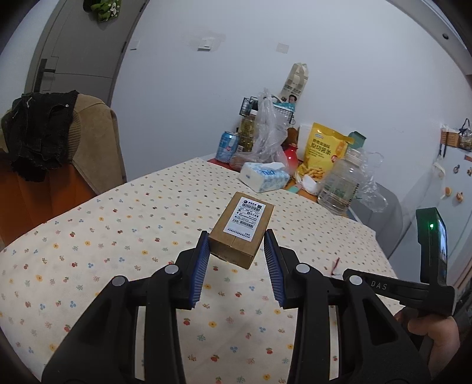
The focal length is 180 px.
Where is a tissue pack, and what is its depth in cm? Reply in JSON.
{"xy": [261, 177], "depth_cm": 48.8}
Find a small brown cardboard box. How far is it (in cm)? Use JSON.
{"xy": [235, 250], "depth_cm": 10.8}
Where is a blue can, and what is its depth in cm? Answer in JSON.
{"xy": [230, 139], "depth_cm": 63.9}
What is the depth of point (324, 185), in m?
0.589
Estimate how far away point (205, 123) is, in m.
1.068
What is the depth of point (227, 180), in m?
0.526
